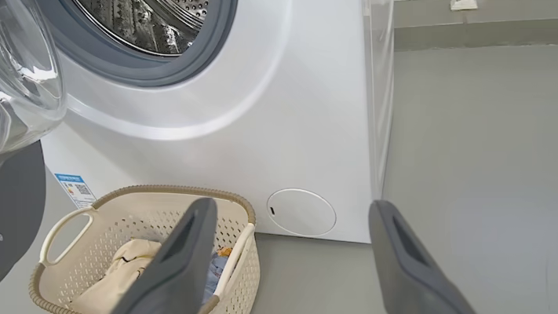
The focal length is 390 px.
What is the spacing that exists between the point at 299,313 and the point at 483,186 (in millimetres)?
379

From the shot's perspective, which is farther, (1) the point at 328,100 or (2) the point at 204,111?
(2) the point at 204,111

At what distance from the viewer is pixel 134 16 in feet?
1.989

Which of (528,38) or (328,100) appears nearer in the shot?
(328,100)

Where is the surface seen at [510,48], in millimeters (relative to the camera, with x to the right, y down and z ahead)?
(618, -291, 1028)

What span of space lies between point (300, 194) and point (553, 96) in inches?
25.45

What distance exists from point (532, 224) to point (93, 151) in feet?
2.291

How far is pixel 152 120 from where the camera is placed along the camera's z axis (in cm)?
57.1

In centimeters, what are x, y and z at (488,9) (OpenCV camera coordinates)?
(57.6, -40.5, 105.6)

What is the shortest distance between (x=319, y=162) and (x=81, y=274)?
0.387 metres

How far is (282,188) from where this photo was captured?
562 mm

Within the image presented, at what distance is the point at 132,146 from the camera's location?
1.962ft

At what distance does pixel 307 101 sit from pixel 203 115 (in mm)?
159

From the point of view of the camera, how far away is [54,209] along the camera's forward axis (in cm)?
82.1

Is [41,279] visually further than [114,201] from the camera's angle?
No

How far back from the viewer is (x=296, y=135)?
0.494 meters

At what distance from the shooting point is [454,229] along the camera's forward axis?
608 millimetres

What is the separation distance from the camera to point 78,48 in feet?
1.734

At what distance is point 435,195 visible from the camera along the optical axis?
26.43 inches

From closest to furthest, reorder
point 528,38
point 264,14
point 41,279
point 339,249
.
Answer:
point 264,14 < point 41,279 < point 339,249 < point 528,38

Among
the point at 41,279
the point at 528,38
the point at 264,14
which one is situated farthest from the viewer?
the point at 528,38

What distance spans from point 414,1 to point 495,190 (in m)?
0.737

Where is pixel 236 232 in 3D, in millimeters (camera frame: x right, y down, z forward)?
(-65, 114, 595)
